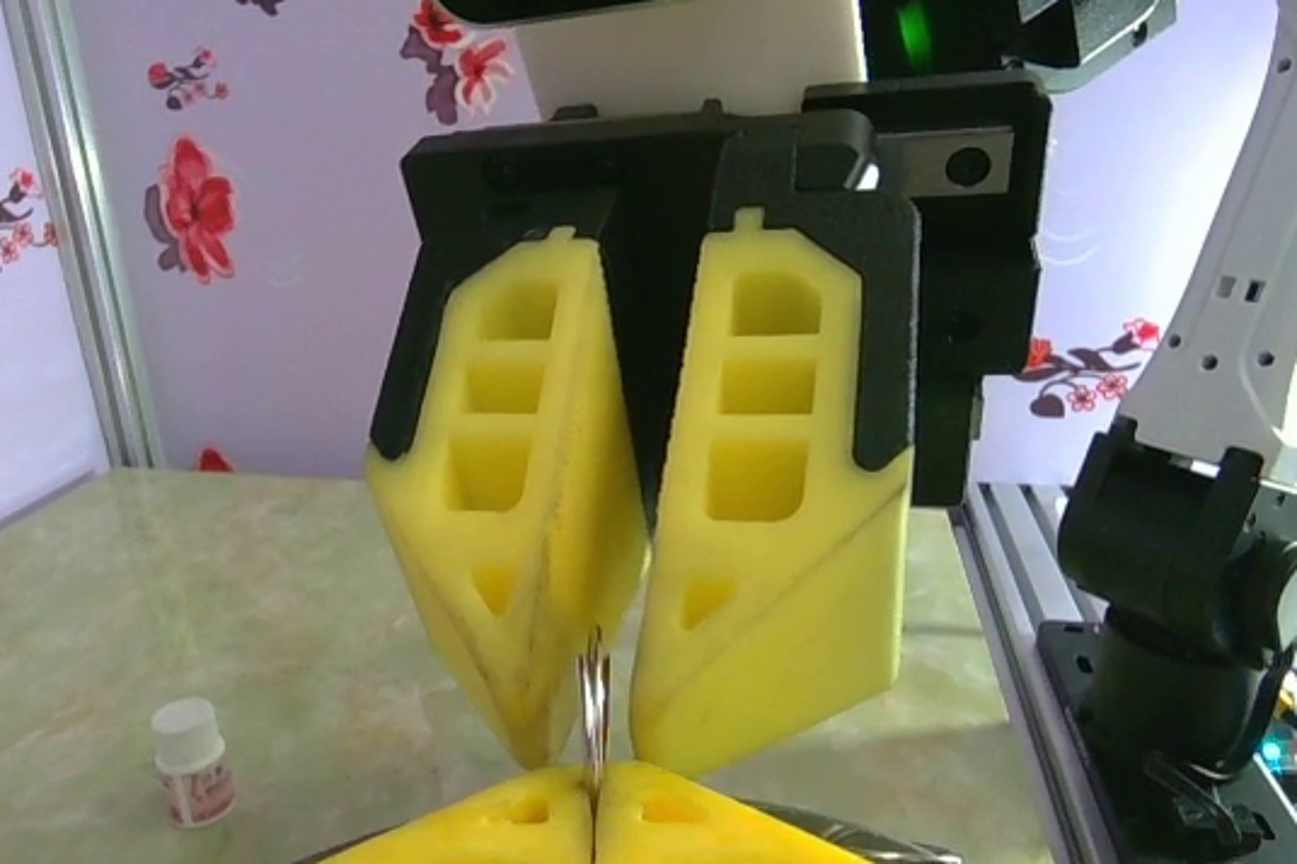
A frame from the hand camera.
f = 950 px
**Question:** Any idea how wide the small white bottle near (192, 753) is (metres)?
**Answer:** 0.027 m.

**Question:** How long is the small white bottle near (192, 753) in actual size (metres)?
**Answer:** 0.057 m.

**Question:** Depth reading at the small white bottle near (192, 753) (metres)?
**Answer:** 0.408 m.

